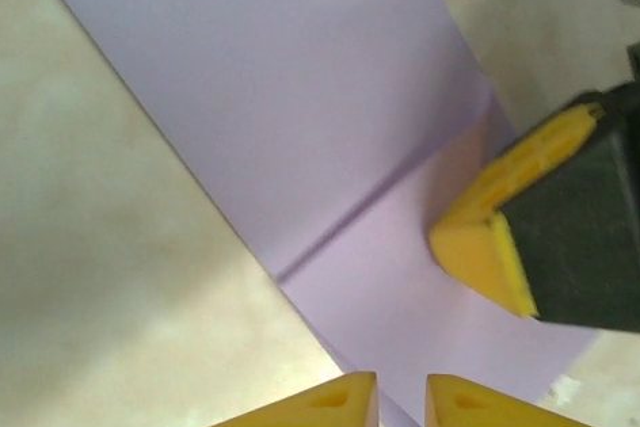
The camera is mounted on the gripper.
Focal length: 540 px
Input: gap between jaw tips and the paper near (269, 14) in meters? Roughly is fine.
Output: 0.11 m.
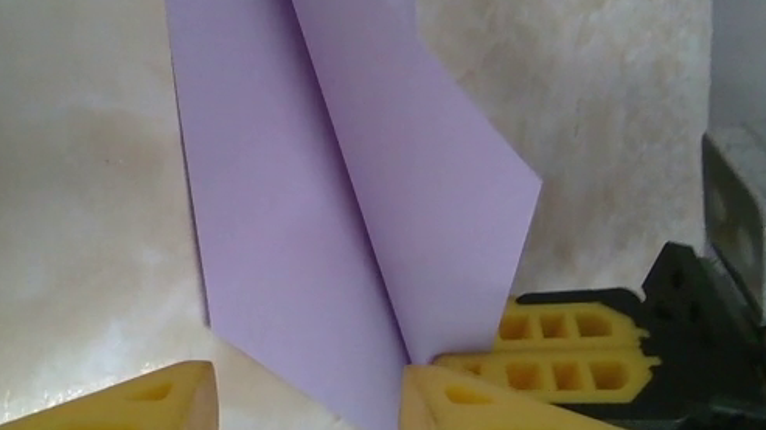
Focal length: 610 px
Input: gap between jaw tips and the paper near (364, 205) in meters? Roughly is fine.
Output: 0.09 m.
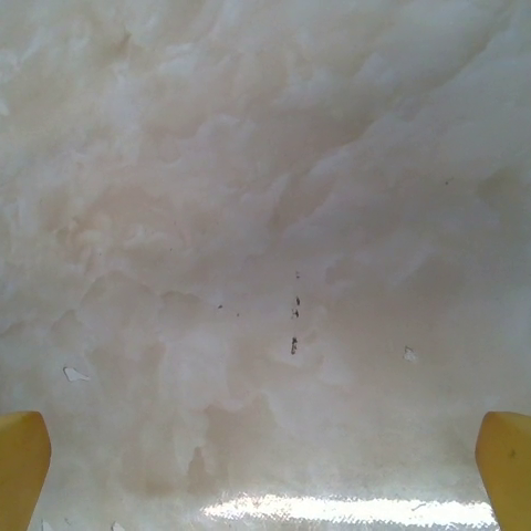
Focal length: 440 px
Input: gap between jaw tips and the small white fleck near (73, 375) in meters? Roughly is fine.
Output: 0.14 m.
